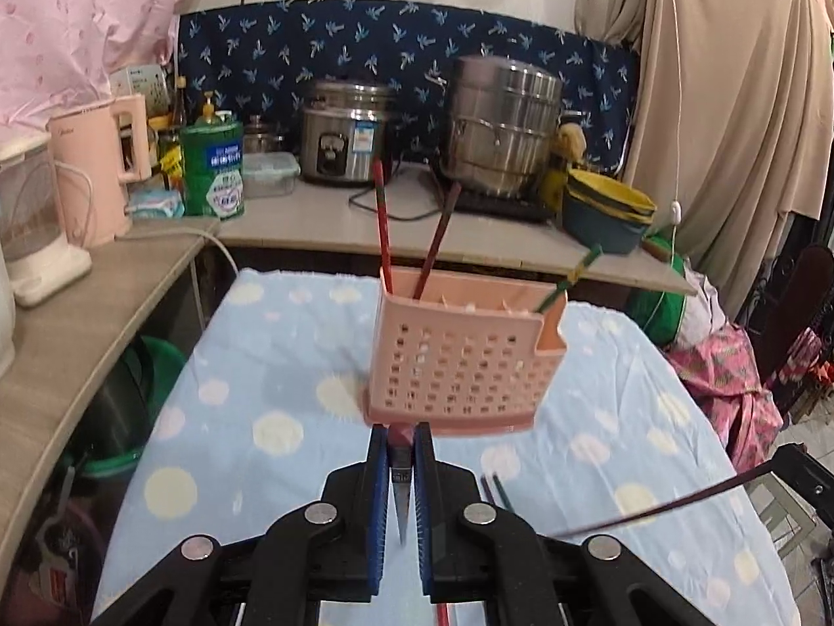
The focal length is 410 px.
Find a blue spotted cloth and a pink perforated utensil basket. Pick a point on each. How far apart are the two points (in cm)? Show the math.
Blue spotted cloth: at (282, 429), depth: about 36.5 cm
Pink perforated utensil basket: at (462, 367), depth: about 35.2 cm
Gap across the image: about 17.8 cm
Depth gap = 36.5 - 35.2 = 1.3 cm
Straight-line distance = sqrt(gap across the image^2 + depth gap^2) = sqrt(17.8^2 + 1.3^2) = 17.8 cm
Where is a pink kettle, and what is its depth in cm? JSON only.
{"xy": [98, 166], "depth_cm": 47.8}
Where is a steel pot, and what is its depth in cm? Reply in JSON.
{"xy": [502, 127], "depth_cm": 76.7}
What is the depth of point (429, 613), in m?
0.248
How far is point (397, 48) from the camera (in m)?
0.952
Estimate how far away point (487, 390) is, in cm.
37.2
